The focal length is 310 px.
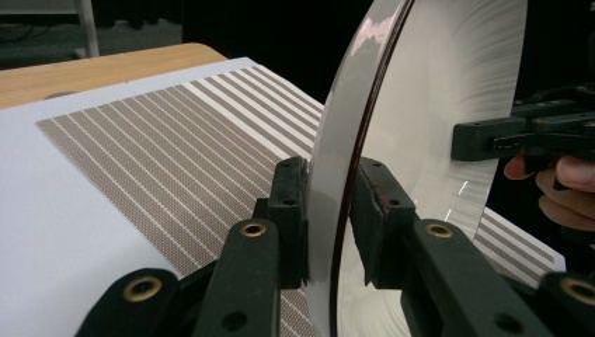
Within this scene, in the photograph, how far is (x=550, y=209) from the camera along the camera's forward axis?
0.221m

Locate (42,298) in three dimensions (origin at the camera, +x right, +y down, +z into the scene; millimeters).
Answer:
(-147, 75, 175)

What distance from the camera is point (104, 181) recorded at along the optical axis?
241 millimetres

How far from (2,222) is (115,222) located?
0.214 ft

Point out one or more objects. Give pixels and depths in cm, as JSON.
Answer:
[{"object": "plate", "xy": [434, 84], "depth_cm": 16.9}]

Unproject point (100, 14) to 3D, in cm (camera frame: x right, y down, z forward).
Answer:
(-92.7, -72.4, 141.8)

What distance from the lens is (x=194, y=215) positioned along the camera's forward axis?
0.243 m

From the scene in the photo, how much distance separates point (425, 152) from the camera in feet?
0.622

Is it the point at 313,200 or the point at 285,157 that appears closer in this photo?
the point at 313,200

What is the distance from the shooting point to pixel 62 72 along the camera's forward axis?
340 mm

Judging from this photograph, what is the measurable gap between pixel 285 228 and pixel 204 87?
0.341 m

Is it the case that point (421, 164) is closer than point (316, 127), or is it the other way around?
point (421, 164)

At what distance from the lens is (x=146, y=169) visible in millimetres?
262

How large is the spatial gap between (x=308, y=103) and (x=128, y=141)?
233 millimetres

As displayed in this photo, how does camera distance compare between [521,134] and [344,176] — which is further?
[521,134]

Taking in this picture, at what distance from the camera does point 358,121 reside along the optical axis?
2.70 inches

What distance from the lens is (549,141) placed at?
174 mm

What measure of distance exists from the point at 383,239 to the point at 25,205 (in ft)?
0.822
